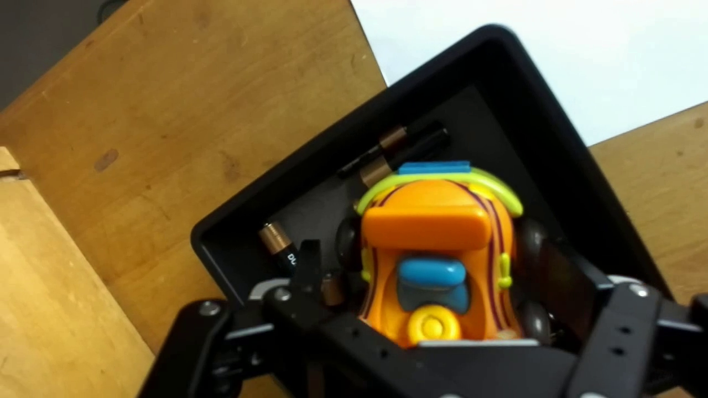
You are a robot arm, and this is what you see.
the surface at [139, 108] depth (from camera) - 241 millimeters.
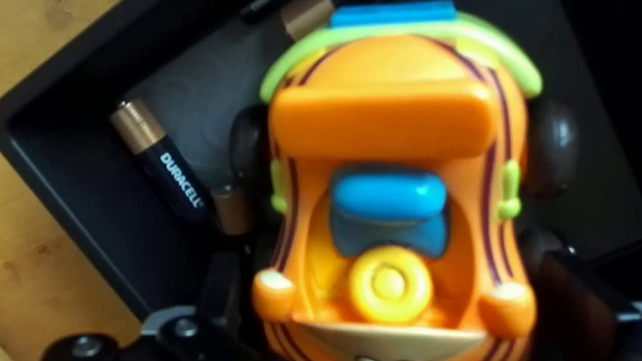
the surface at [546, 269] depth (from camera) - 157 millimeters.
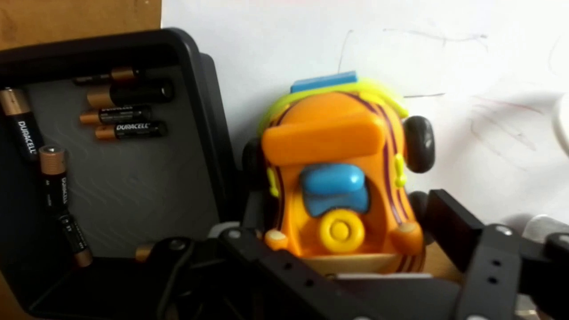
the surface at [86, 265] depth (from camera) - 258 millimeters.
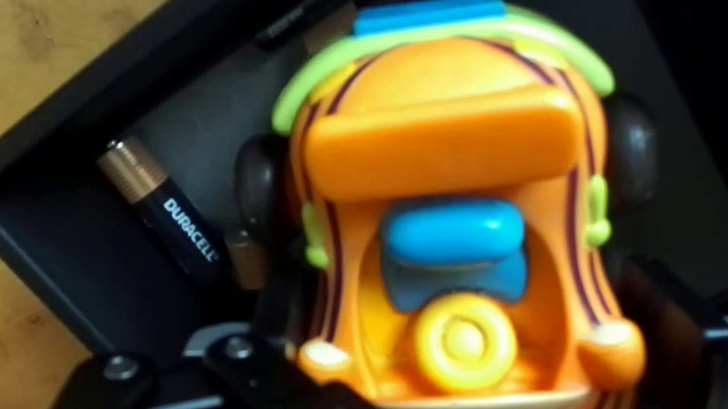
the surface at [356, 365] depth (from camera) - 137 millimeters.
